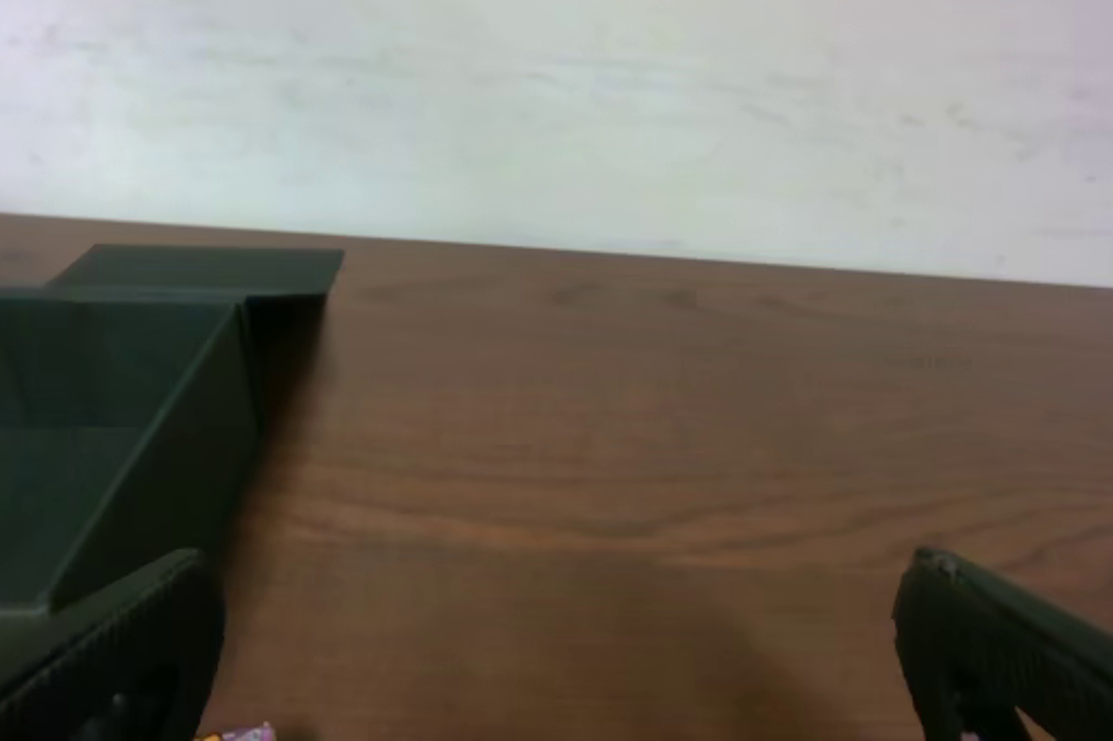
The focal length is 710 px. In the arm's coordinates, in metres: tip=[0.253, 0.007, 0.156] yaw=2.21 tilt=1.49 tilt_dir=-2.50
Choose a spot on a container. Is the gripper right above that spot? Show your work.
Container: at (11, 480)
Going straight down, the gripper lands: below the picture
Error right in the picture: about -0.255 m
Error up in the picture: about 0.195 m
Picture right, in the arm's axes = (cos(yaw), sin(yaw)) = (cos(2.21), sin(2.21)) = (-0.597, 0.803)
Picture up, in the arm's axes = (-sin(yaw), cos(yaw)) = (-0.803, -0.597)
Move = error right * picture right + error up * picture up = -0.255 * (-0.597, 0.803) + 0.195 * (-0.803, -0.597) = (-0.004, -0.321) m
Goal = tip + move = (0.253, 0.007) + (-0.004, -0.321) = (0.249, -0.314) m
Length of the move = sqrt((-0.004)^2 + (-0.321)^2) = 0.321 m
Lined up (within 0.02 m)? 0.321 >= 0.02, so no
